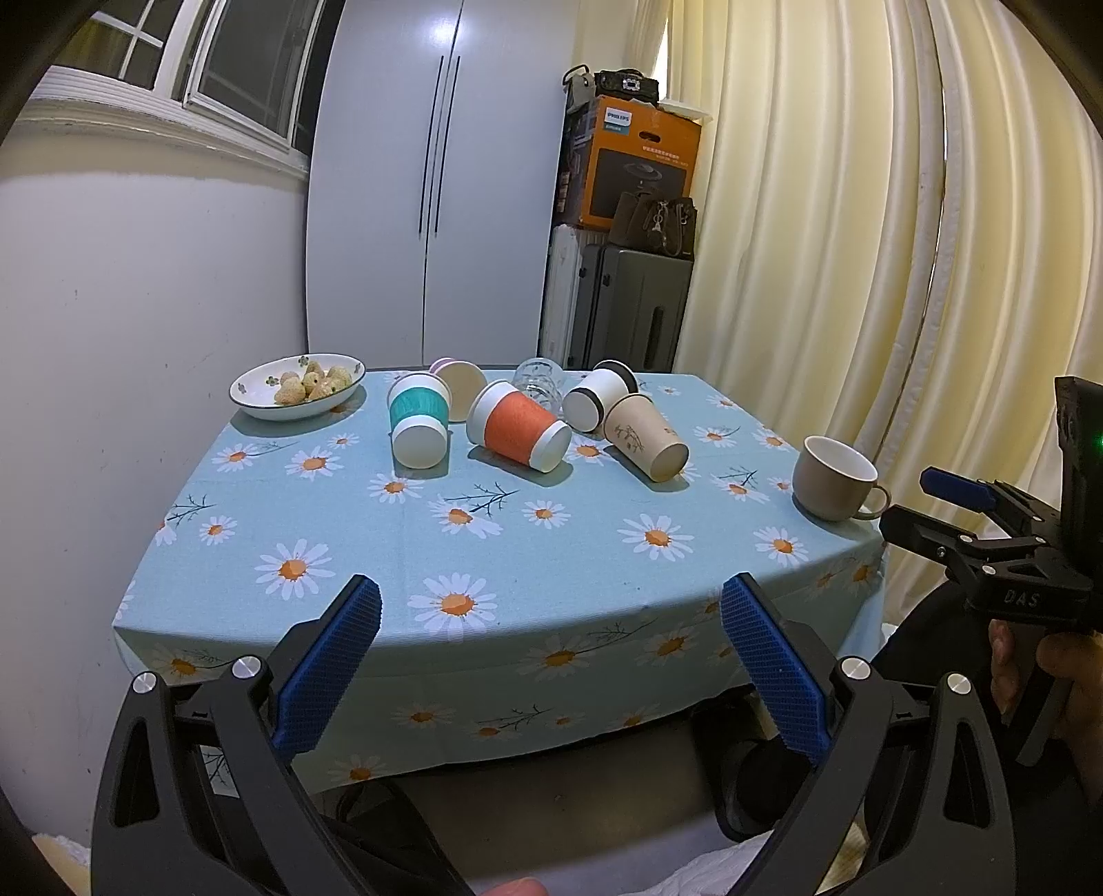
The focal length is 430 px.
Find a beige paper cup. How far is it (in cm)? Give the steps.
Location: (638, 427)
Edges: (614, 404), (680, 471)
Apparent span = sqrt((680 - 614)^2 + (471 - 404)^2) = 94 px
Real span: about 10.4 cm
Depth = focal length * real span / apparent span = 430 * 10.4 / 94 = 47.6 cm
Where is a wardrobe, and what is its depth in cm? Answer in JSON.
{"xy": [438, 131], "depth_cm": 124.6}
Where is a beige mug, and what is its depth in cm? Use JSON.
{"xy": [833, 477], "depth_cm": 38.3}
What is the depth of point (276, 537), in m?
0.30
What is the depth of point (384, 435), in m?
0.47
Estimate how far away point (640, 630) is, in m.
0.31
